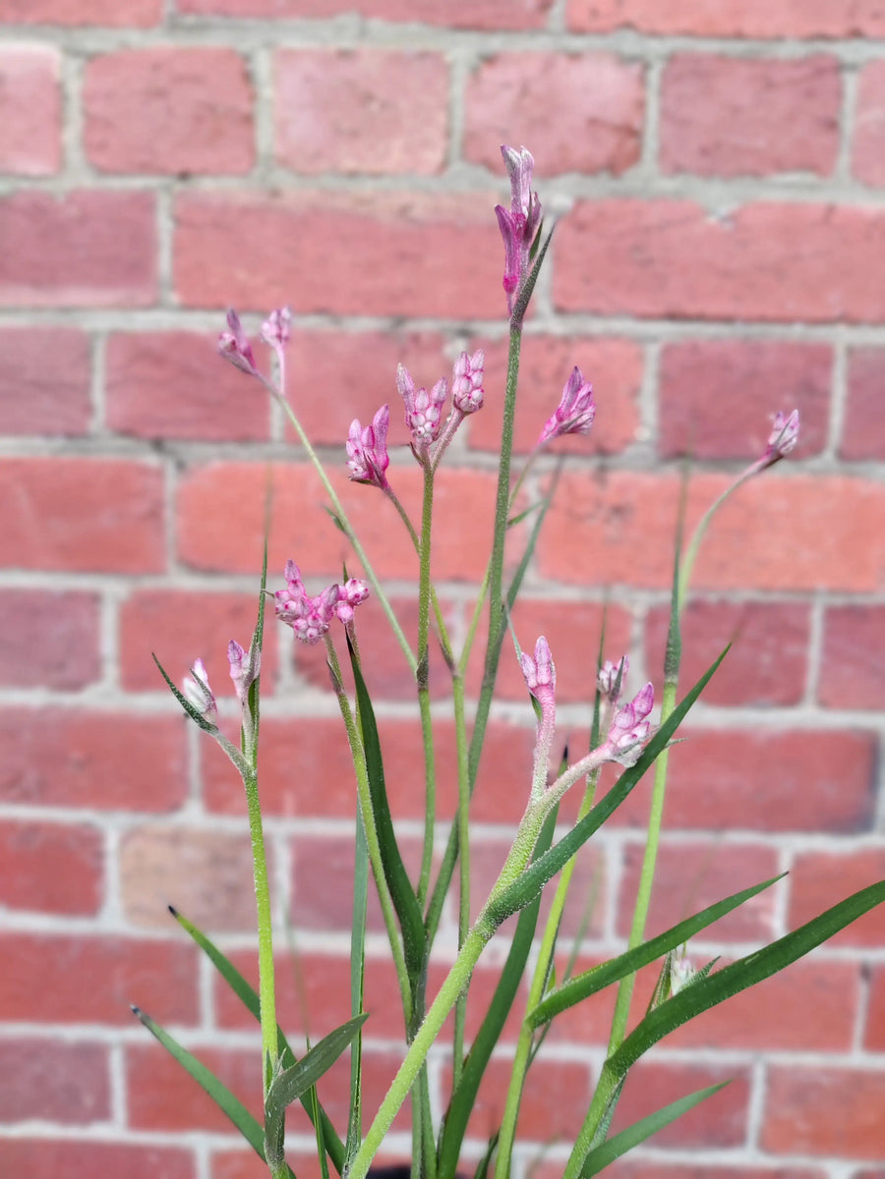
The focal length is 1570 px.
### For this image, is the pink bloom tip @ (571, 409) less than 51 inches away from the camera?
yes

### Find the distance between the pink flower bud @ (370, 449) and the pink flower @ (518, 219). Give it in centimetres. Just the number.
10.2

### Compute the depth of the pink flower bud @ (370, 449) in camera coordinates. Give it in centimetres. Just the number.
58.8

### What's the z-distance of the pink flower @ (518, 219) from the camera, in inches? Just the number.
21.5

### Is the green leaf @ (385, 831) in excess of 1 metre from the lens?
no

